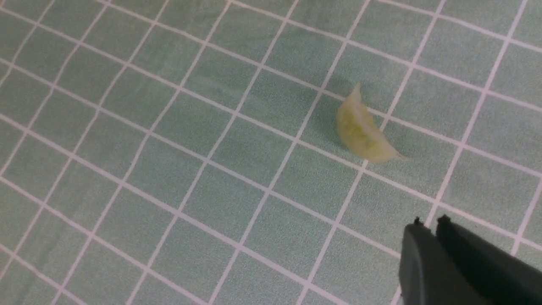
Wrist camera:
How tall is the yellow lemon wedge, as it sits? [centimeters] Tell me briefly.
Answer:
It's 2.3cm tall.
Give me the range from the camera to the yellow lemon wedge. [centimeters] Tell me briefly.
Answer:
The camera is 23.3cm from the yellow lemon wedge.
